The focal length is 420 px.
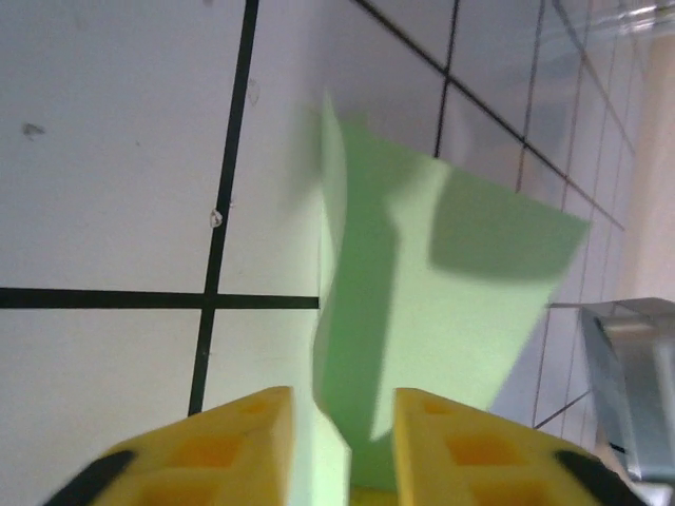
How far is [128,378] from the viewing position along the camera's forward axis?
0.307 ft

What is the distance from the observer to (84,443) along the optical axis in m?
0.088

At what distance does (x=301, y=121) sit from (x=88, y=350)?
0.081m

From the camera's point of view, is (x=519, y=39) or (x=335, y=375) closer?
(x=335, y=375)

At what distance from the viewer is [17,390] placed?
7.8cm

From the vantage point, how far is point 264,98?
4.42 inches

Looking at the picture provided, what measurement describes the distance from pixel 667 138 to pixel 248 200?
68.6 centimetres

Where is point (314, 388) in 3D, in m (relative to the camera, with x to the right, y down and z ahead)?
(-0.007, 0.044, 0.138)

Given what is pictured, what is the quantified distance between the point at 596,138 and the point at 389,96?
0.328 meters

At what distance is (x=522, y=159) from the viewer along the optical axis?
0.254 metres

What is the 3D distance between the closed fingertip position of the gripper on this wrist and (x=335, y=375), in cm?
4.5

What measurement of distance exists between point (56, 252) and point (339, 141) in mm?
83

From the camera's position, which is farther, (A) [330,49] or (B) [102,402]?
(A) [330,49]

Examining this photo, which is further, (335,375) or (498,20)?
(498,20)

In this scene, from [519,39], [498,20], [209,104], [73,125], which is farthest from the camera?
[519,39]

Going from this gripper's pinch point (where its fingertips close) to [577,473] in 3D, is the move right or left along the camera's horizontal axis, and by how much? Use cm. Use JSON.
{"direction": "right", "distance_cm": 3.3}

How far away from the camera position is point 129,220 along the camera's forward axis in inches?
3.55

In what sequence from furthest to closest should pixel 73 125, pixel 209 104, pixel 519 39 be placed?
pixel 519 39 > pixel 209 104 > pixel 73 125

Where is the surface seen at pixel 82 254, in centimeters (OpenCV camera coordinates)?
(-5.1, 0.0, 8.4)

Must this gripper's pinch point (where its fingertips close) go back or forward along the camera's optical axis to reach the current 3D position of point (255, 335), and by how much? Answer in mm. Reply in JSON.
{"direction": "forward", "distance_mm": 25}

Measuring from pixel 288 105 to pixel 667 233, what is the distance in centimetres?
64.5

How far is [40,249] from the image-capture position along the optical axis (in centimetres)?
7.9

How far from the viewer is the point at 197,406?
107 millimetres

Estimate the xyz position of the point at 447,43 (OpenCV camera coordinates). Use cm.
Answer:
(4.8, -9.1, 17.8)

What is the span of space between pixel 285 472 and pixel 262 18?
0.359 feet

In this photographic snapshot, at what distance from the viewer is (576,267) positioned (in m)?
0.379

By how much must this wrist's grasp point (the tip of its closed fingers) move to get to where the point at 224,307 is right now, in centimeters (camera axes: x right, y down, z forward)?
(-3.1, -2.1, 1.6)
